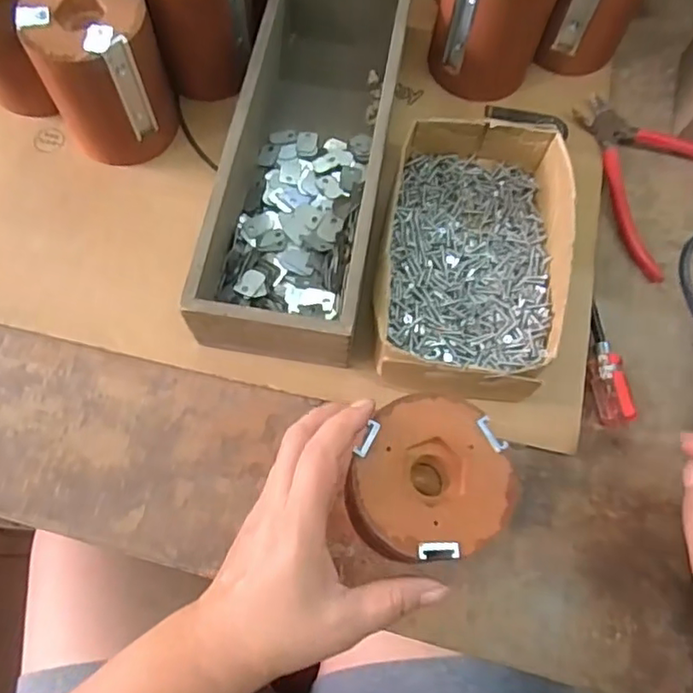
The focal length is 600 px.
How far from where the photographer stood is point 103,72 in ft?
1.20

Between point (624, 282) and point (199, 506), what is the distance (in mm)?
333

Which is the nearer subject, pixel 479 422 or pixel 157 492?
pixel 479 422

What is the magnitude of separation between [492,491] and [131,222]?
310 millimetres

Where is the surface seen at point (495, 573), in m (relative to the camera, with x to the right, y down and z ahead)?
(0.089, 0.136, 0.365)

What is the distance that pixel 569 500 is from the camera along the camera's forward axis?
38.4cm

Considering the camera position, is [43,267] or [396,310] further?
[43,267]

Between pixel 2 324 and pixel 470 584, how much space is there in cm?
34.2

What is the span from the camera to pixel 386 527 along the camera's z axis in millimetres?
279

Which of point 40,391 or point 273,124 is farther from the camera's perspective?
point 273,124

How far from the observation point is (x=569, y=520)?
380 millimetres

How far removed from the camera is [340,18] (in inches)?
18.55

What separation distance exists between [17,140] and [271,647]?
0.41 m

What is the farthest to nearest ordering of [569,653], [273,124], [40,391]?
1. [273,124]
2. [40,391]
3. [569,653]

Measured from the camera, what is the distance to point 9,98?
435 mm

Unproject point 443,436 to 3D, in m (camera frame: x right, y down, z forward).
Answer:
(0.047, 0.044, 0.296)

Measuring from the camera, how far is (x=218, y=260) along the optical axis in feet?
1.24

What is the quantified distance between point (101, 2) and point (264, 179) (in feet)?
0.49

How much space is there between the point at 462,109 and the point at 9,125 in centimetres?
35.1

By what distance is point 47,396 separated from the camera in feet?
1.29

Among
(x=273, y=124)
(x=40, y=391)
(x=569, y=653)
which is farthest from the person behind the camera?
(x=273, y=124)

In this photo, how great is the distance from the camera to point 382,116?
0.39 m

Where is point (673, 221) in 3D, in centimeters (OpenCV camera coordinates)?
(24.4, -9.4, 45.5)
